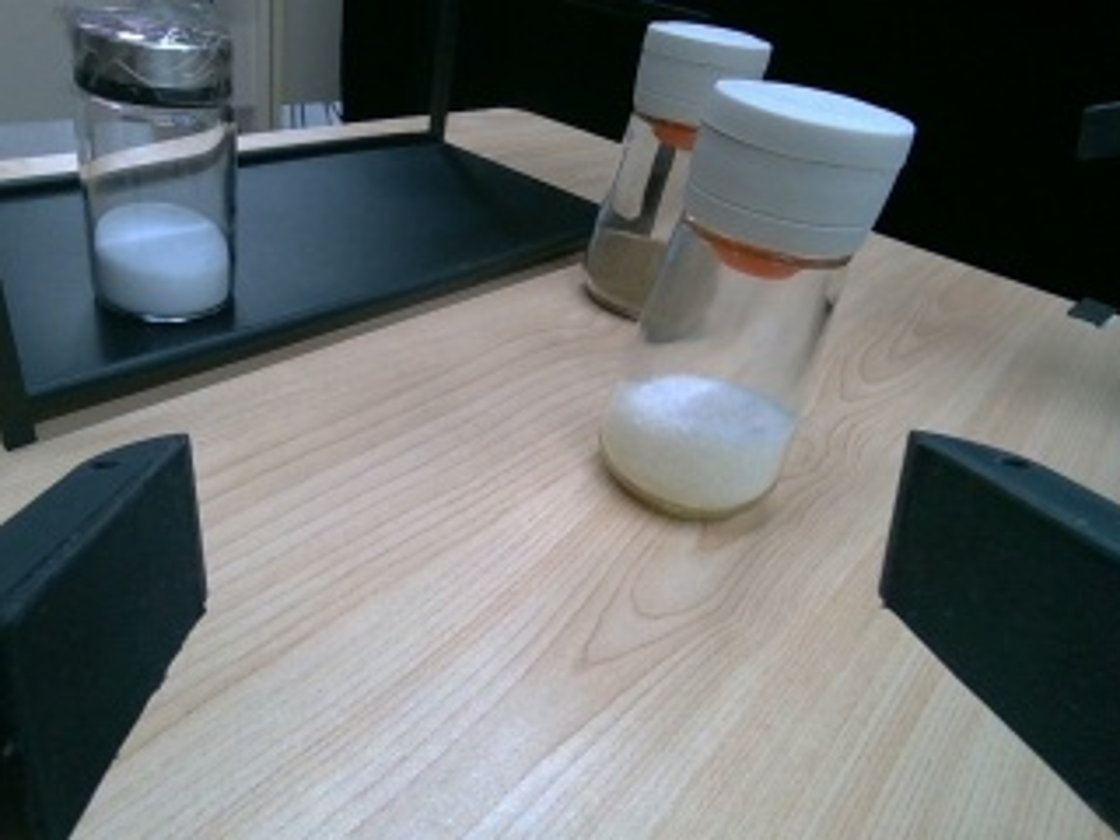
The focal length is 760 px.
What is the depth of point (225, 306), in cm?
33.1
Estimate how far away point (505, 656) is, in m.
0.205
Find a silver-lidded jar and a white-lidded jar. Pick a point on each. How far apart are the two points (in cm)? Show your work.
Silver-lidded jar: pixel (152, 47), depth ~ 25.6 cm
White-lidded jar: pixel (799, 148), depth ~ 19.7 cm
Difference in the image plane ~ 20.1 cm
Depth difference = 25.6 - 19.7 = 5.9 cm
Distance = sqrt(difference in the image plane**2 + depth difference**2) = sqrt(20.1**2 + 5.9**2) = 20.9 cm
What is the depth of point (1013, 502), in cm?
7.6
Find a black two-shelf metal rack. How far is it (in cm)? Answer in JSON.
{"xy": [390, 218], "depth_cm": 44.0}
